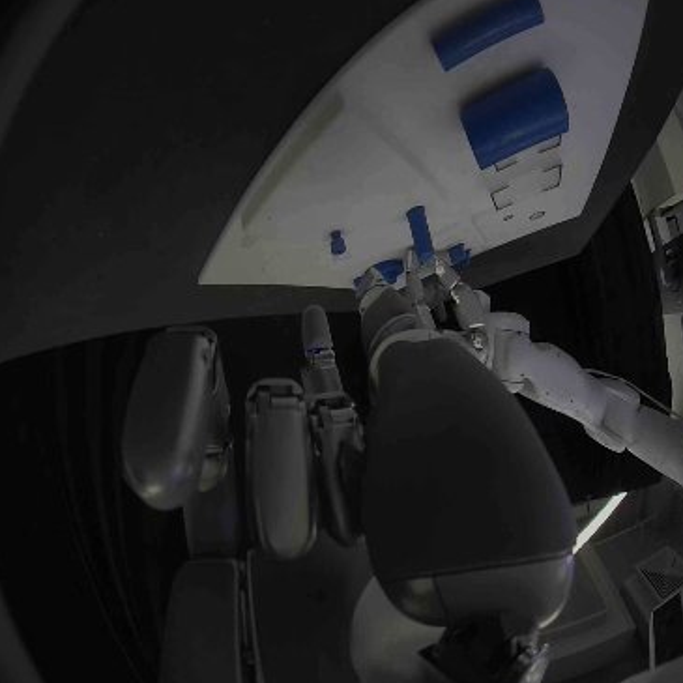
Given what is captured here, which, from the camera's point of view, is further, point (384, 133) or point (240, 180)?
point (240, 180)

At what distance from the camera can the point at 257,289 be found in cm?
32.8

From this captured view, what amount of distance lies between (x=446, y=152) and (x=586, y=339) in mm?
1650

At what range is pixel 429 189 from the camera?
18.1cm

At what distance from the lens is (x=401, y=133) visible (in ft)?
0.461

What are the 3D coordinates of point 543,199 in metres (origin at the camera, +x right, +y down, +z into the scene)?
(0.228, -0.141, 0.215)

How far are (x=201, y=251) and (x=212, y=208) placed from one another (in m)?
0.054

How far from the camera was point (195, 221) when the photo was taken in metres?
0.176

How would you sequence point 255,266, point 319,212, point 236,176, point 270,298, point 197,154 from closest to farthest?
point 197,154, point 236,176, point 319,212, point 255,266, point 270,298

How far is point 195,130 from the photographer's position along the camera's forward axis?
11.2cm

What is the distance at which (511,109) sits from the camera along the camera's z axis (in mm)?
98

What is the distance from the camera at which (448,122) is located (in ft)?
0.435

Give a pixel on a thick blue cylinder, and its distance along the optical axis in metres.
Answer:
[515, 116], 0.098 metres

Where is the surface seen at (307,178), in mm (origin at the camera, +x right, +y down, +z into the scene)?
(-22, -80, 144)

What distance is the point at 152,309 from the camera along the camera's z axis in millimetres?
270

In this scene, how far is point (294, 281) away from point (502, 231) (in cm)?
29.8

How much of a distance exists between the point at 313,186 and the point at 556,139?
183 millimetres

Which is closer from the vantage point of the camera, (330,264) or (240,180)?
(240,180)
